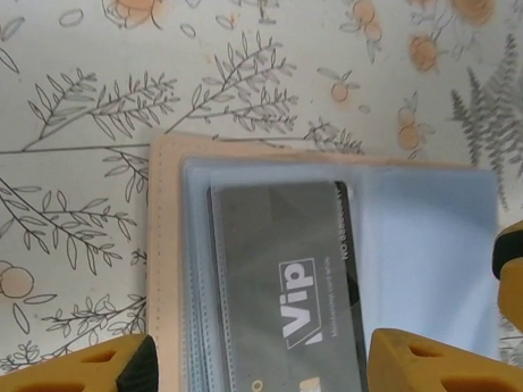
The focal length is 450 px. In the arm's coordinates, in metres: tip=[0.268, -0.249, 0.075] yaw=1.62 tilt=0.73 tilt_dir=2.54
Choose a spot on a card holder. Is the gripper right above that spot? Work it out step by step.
Card holder: pixel (166, 256)
Going straight down, the gripper lands at: (171, 313)
Error right in the image ≈ -0.002 m
Error up in the image ≈ 0.019 m
Image right, in the arm's axes = (cos(yaw), sin(yaw)) = (cos(1.62), sin(1.62)) = (-0.049, 0.999)
Image up, in the arm's axes = (-sin(yaw), cos(yaw)) = (-0.999, -0.049)
Move = error right * image right + error up * image up = -0.002 * (-0.049, 0.999) + 0.019 * (-0.999, -0.049) = (-0.019, -0.003) m
New position = tip + move = (0.268, -0.249) + (-0.019, -0.003) = (0.249, -0.252) m
Distance to move = sqrt((-0.019)^2 + (-0.003)^2) = 0.019 m
Lined up (within 0.02 m)? 0.019 < 0.02, so yes
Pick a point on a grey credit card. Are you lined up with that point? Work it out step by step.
Grey credit card: pixel (280, 314)
Going straight down, the gripper lands at: (171, 313)
Error right in the image ≈ 0.037 m
Error up in the image ≈ -0.003 m
Image right, in the arm's axes = (cos(yaw), sin(yaw)) = (cos(1.62), sin(1.62)) = (-0.049, 0.999)
Image up, in the arm's axes = (-sin(yaw), cos(yaw)) = (-0.999, -0.049)
Move = error right * image right + error up * image up = 0.037 * (-0.049, 0.999) + (-0.003) * (-0.999, -0.049) = (0.001, 0.037) m
New position = tip + move = (0.268, -0.249) + (0.001, 0.037) = (0.269, -0.212) m
Distance to move = sqrt(0.001^2 + 0.037^2) = 0.037 m
Lined up (within 0.02 m)? 0.037 >= 0.02, so no
